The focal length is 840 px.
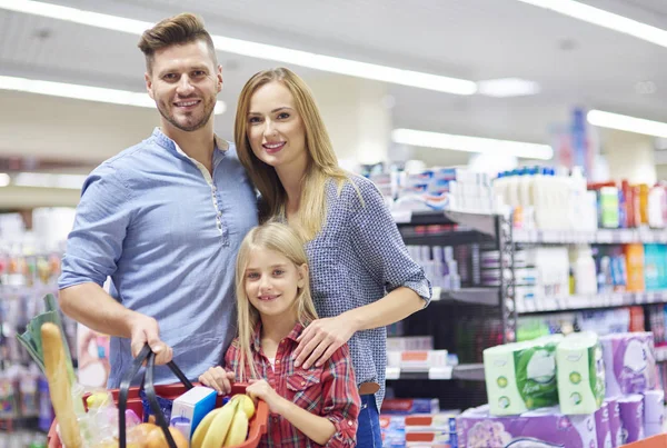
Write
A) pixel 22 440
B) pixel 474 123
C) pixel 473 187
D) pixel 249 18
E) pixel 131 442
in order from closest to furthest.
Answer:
pixel 131 442 → pixel 473 187 → pixel 22 440 → pixel 249 18 → pixel 474 123

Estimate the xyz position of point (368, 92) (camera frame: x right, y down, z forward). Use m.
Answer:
(0.48, -1.79, 11.41)

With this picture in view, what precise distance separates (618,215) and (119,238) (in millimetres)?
4700

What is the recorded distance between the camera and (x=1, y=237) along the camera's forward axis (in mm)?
6738

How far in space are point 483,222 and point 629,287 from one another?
244cm

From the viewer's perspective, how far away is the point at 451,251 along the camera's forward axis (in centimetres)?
437

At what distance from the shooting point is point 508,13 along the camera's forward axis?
8773 mm

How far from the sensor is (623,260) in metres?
6.16

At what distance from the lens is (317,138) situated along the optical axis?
226cm

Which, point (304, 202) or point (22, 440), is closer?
point (304, 202)

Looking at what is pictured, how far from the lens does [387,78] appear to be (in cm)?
1084

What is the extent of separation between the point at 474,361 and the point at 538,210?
4.25ft

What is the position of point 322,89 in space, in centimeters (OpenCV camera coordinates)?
(-14, -184, 1145)

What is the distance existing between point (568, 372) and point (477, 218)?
1.24 meters

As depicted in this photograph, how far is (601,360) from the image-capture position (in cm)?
345

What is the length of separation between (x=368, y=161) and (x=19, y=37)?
4.51 meters

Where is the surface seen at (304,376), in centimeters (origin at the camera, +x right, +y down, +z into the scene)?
(-7, 37, 202)

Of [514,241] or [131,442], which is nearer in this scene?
[131,442]

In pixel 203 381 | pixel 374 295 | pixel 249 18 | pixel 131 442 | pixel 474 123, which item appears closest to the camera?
pixel 131 442

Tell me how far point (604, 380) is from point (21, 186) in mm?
14852

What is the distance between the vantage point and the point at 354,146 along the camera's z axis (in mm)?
11234

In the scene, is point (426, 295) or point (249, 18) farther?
point (249, 18)

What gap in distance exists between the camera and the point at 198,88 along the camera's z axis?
7.26ft
